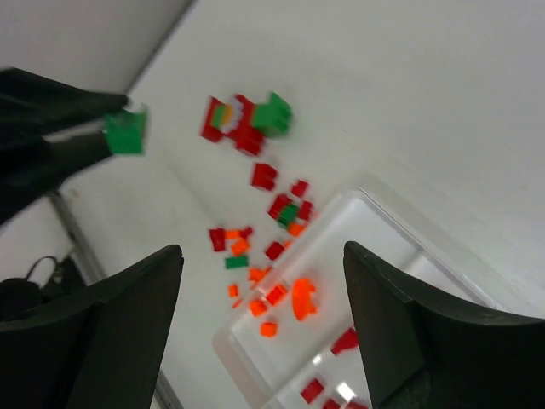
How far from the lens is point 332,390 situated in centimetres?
37.3

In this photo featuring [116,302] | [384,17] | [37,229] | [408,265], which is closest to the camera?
[116,302]

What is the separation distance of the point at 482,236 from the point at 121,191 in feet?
1.808

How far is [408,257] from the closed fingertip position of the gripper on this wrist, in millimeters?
266

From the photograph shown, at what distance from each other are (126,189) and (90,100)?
0.451m

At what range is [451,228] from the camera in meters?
0.358

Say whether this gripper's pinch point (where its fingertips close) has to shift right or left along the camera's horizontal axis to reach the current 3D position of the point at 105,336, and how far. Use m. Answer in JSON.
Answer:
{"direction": "left", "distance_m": 0.036}

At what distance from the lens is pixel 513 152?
1.133ft

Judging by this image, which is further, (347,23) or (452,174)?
(347,23)

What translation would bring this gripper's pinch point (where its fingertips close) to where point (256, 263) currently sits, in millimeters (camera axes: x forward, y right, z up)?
(302, -18, -57)

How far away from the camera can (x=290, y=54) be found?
49.1cm

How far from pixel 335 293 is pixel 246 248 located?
135 mm

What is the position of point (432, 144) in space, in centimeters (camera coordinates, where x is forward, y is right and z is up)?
(38.2, 18.0, 7.1)

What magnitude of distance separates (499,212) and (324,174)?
0.195 m

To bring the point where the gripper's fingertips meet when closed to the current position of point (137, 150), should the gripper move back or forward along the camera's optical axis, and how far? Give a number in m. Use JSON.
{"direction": "forward", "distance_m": 0.020}

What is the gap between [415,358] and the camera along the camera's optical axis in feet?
0.246

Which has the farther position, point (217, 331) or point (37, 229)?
point (37, 229)

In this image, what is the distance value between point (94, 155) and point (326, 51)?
1.263 ft

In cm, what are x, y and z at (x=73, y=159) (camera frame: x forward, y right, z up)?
(17.0, -10.2, 2.4)

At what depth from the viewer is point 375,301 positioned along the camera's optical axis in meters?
0.103

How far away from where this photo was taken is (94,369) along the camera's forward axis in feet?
0.253

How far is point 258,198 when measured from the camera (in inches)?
18.46

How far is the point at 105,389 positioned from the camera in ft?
0.270

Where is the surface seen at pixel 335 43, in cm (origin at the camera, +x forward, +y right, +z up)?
(46.1, 8.5, 22.5)

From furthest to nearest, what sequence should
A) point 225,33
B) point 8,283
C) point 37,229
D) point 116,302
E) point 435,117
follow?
point 37,229 → point 225,33 → point 8,283 → point 435,117 → point 116,302

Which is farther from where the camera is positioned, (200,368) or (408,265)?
(200,368)

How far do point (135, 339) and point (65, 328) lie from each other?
36 millimetres
